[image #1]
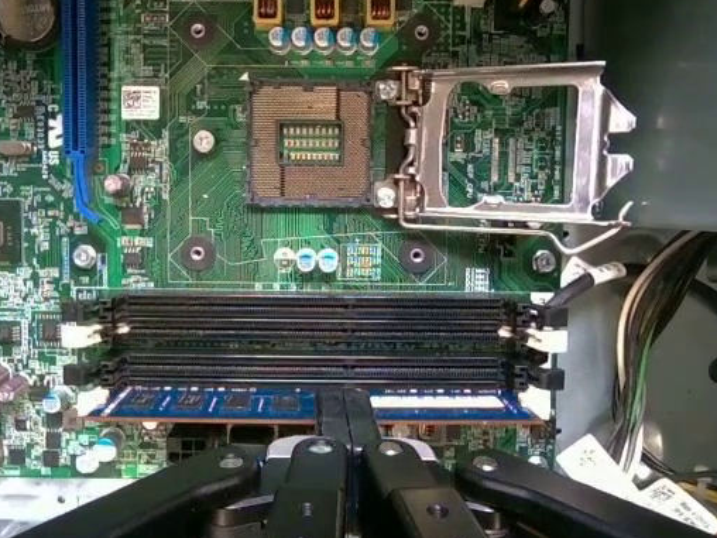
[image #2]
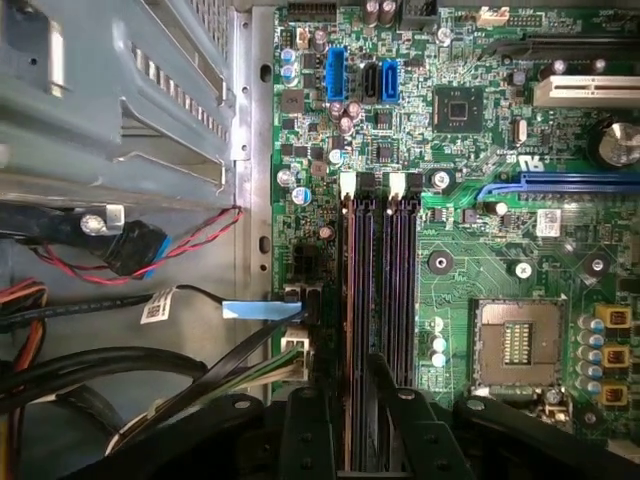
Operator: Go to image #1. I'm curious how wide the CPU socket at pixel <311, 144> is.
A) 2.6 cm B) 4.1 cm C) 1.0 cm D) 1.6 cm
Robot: B)
